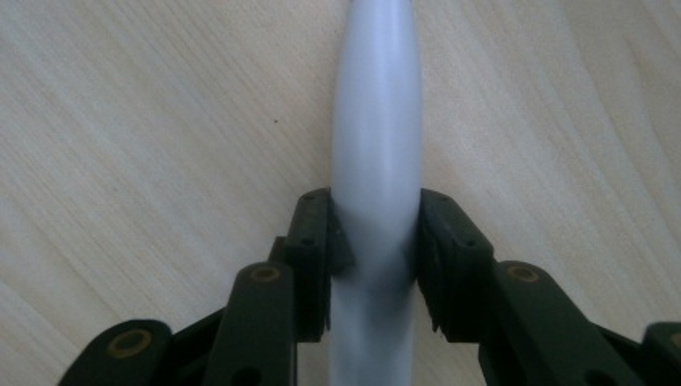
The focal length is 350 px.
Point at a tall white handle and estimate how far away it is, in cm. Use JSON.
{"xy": [376, 110], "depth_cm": 8.4}
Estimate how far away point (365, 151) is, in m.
0.085
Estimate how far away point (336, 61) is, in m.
0.109
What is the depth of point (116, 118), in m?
0.111
